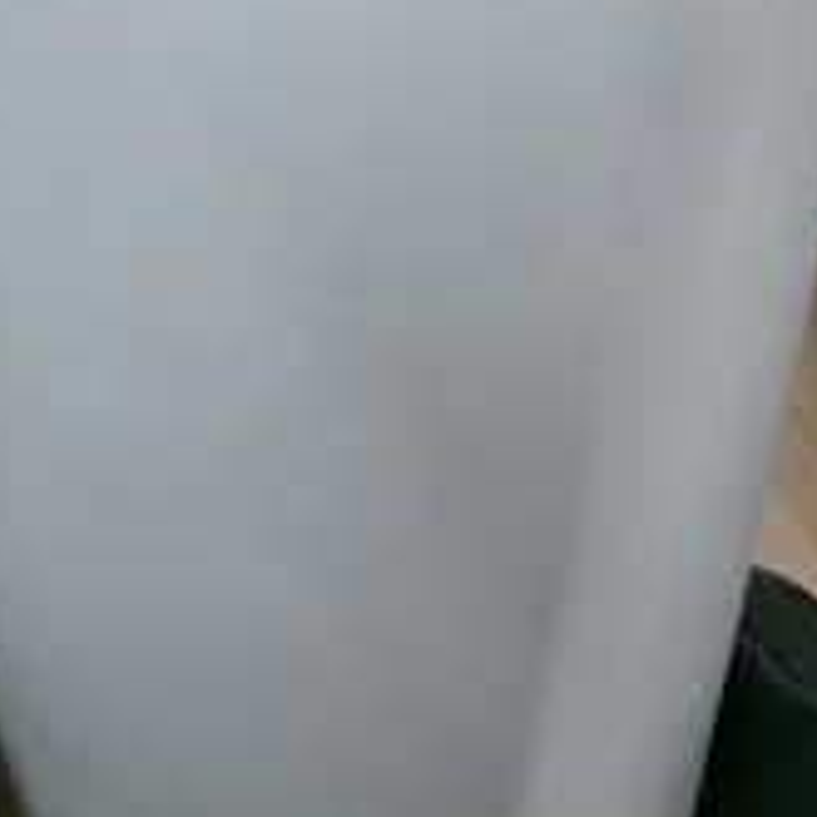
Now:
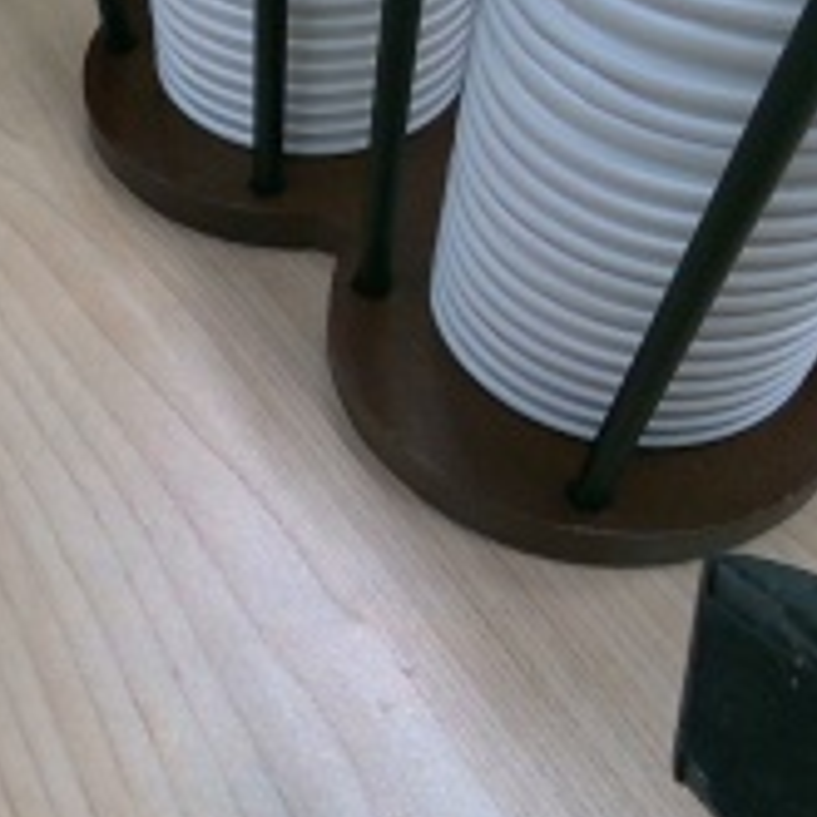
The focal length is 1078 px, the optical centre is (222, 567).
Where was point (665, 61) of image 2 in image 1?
out of view
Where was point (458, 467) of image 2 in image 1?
out of view
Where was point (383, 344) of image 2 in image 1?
out of view
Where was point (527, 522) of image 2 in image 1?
out of view
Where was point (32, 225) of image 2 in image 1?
[780, 455]
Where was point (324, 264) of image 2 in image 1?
out of view
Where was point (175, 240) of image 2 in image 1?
out of view
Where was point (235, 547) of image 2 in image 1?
out of view
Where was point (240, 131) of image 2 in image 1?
out of view
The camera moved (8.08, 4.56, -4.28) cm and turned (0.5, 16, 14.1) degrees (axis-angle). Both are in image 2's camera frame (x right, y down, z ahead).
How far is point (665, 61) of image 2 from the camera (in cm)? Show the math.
Same point in image 1: out of view, so can't triangulate
Depth ≈ 13.8 cm
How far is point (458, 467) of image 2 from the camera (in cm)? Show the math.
Same point in image 1: out of view, so can't triangulate
Depth ≈ 20.1 cm
